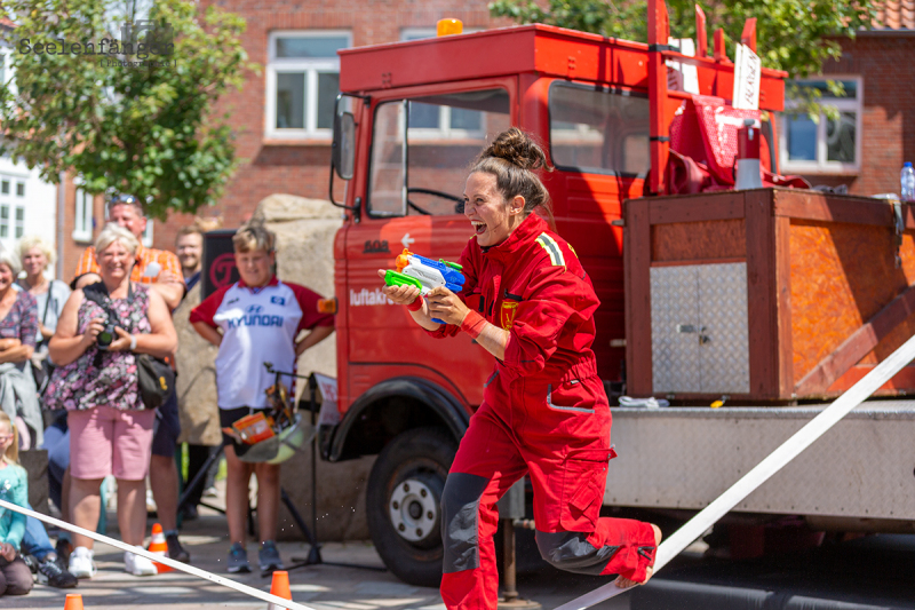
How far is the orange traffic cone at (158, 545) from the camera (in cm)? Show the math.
Endpoints: (154, 523), (167, 572)
Real size ≈ 31.0 cm
Size in pixels = sqrt((167 - 154)^2 + (572 - 523)^2) = 51 px
Focal length ≈ 2170 px
Distance from the camera = focal length * real size / size in pixels = 2170 * 31.0 / 51 = 1319.0 cm
